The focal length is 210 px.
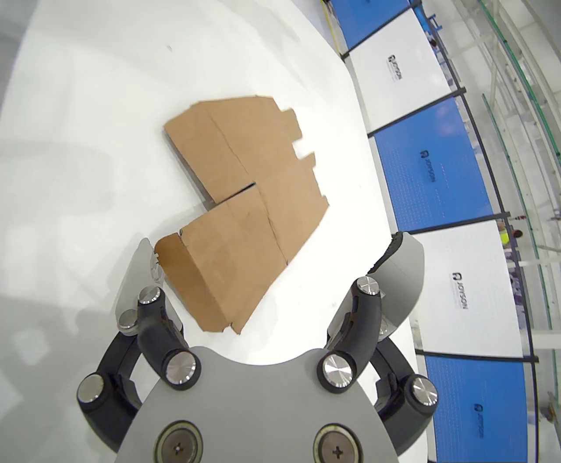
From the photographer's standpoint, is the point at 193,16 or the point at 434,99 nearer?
the point at 193,16

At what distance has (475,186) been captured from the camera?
81.66 inches

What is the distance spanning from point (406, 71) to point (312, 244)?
3481 mm

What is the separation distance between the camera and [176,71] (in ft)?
0.592

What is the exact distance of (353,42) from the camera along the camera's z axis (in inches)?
114.24

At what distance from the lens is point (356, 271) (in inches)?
13.03

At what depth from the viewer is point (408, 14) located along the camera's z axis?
93.62 inches

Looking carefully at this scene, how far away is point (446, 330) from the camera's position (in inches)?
88.74

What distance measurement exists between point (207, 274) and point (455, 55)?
14.825 ft

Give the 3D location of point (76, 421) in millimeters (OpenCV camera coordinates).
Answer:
(-93, 95, 96)

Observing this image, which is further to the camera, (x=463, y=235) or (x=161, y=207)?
(x=463, y=235)

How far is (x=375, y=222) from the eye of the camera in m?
0.443

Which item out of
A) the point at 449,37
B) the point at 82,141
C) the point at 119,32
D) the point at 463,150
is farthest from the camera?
the point at 449,37

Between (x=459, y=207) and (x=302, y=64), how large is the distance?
109.49 inches

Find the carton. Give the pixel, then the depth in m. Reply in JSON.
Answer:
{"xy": [245, 210], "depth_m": 0.174}

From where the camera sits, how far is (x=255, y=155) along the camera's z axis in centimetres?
19.9

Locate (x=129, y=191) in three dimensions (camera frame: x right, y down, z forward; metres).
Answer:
(-0.088, -0.024, 0.137)

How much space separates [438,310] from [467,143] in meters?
1.927
